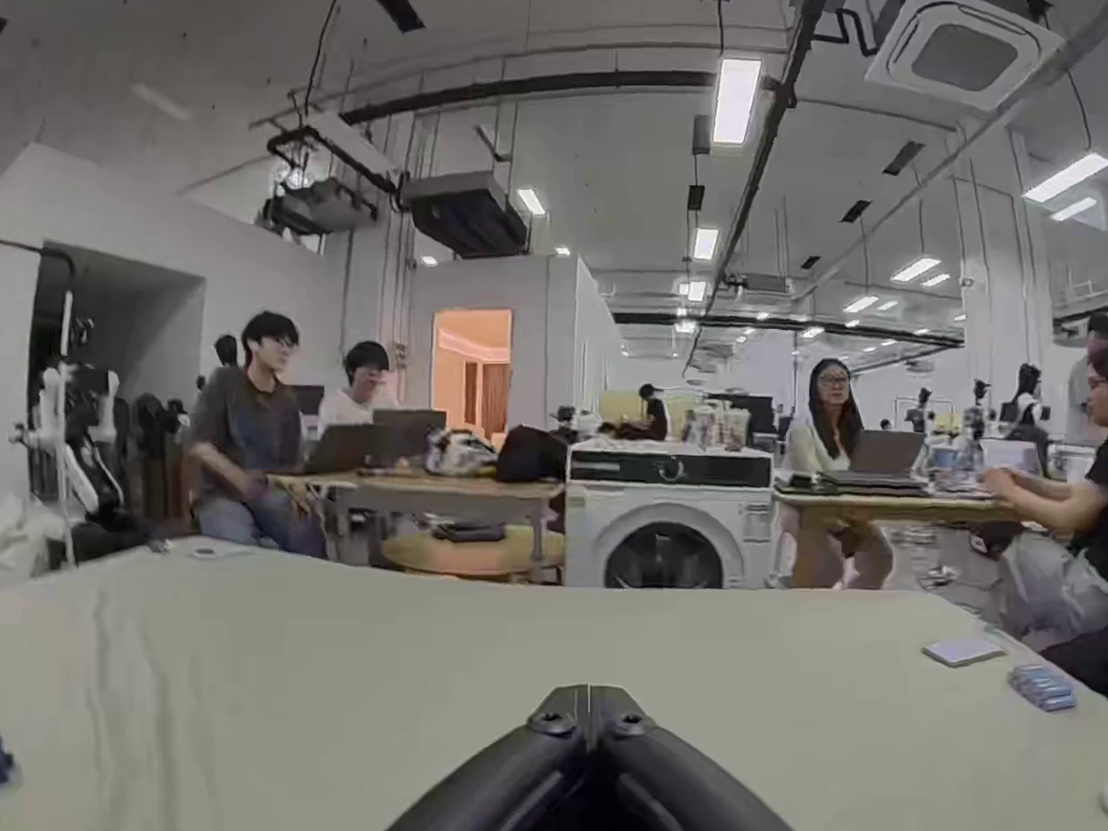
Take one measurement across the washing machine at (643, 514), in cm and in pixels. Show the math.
Physical span ≈ 58.7 cm
Edge pixels: (567, 512), (774, 518)
Apparent span = √((774 − 567)² + (518 − 512)²) = 207 px
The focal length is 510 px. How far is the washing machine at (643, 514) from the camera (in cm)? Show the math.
Depth = focal length × physical span / apparent span = 510 × 58.7 / 207 = 144.6 cm
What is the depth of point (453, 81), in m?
4.69
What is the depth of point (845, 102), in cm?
470.6
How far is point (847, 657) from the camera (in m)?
0.70
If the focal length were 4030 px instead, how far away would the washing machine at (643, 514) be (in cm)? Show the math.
Depth = focal length × physical span / apparent span = 4030 × 58.7 / 207 = 1142.8 cm
